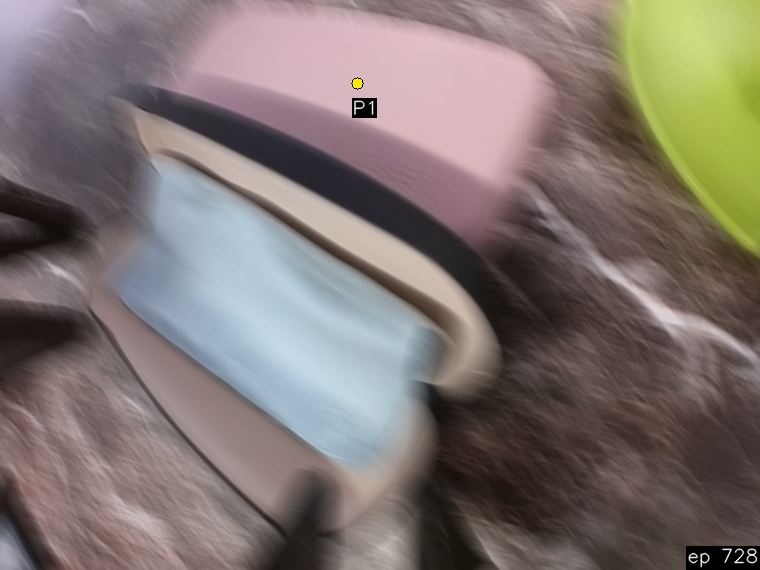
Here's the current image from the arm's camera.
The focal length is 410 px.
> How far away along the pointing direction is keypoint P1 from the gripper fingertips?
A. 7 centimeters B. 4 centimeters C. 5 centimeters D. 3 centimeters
A. 7 centimeters
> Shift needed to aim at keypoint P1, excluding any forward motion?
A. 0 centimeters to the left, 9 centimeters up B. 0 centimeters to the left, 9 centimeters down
A. 0 centimeters to the left, 9 centimeters up
